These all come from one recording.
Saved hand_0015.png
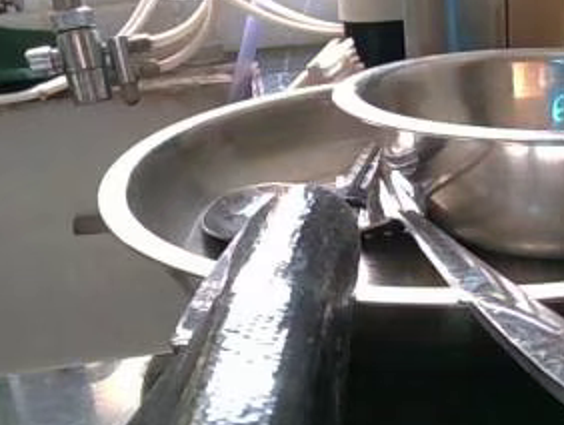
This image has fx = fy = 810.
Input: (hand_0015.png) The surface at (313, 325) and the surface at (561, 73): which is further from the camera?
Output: The surface at (561, 73), I'd say.
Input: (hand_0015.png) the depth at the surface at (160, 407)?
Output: Maybe 62 millimeters.
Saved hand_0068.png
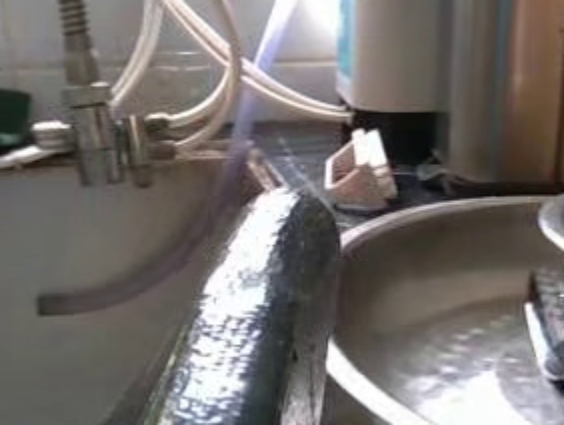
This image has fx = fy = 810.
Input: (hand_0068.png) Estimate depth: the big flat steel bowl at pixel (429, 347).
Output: I'd say 241 millimeters.
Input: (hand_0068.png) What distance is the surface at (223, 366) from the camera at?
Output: I'd estimate 64 millimeters.
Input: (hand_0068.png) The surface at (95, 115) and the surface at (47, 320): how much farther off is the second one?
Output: It's 153 millimeters farther away.
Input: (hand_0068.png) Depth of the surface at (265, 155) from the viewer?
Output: It's roughly 532 millimeters from the lens.
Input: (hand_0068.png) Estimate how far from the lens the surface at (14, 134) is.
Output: The surface at (14, 134) sits about 575 millimeters away.
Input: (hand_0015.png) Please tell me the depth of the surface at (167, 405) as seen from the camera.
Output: 62 millimeters or so.
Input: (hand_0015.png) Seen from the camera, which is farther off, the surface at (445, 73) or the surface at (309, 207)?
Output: That's the surface at (445, 73).
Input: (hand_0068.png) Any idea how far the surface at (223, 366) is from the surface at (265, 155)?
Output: Estimated: 471 millimeters.
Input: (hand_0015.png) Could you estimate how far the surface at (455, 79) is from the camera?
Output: The surface at (455, 79) sits about 254 millimeters away.
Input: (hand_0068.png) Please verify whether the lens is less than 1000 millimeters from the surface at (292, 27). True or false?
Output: True
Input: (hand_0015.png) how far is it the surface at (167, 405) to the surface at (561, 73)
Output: Looks like 220 millimeters.
